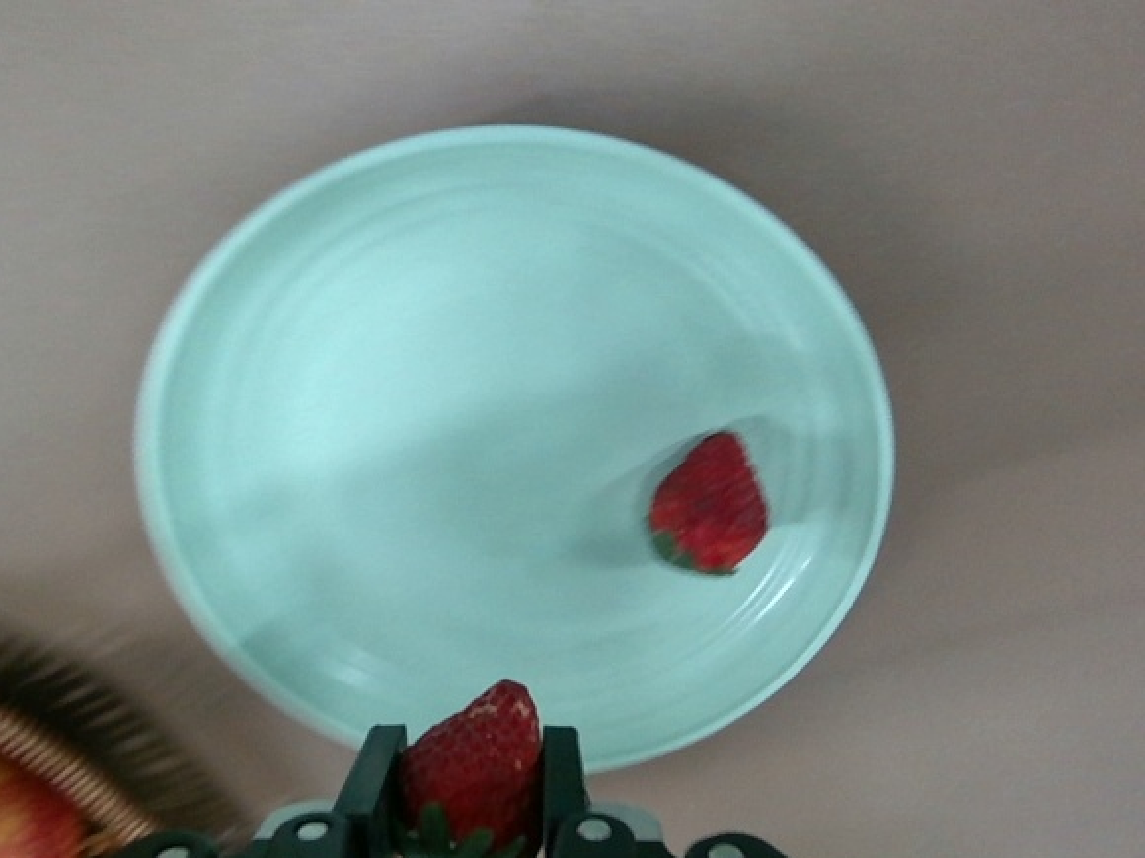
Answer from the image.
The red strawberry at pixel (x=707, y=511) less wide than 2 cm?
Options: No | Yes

No

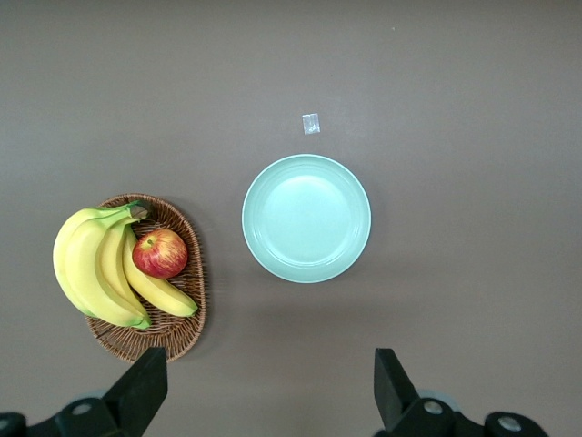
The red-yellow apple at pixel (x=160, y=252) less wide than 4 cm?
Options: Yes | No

No

